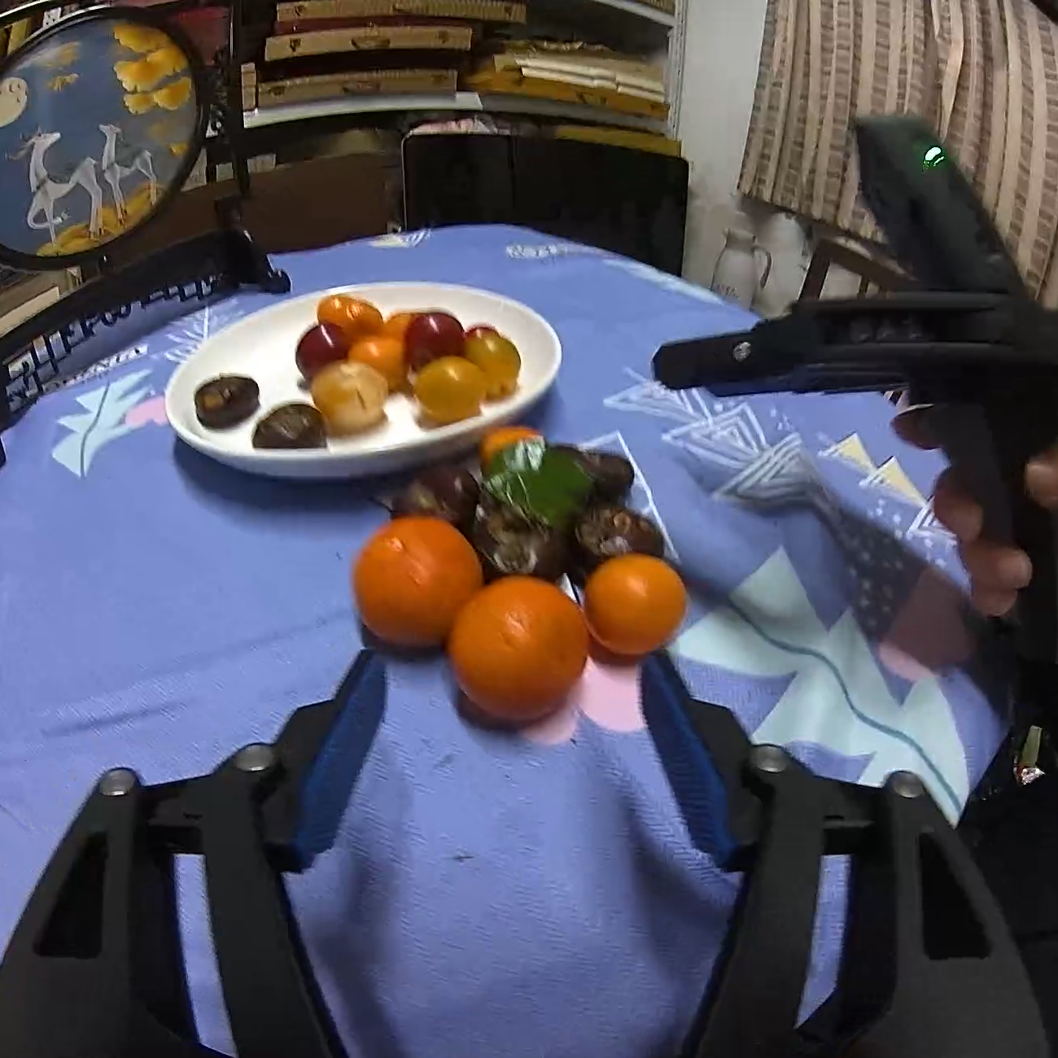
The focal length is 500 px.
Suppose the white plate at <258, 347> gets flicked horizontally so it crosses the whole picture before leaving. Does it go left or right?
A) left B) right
B
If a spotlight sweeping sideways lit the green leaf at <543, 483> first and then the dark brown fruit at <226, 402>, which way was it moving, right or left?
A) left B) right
A
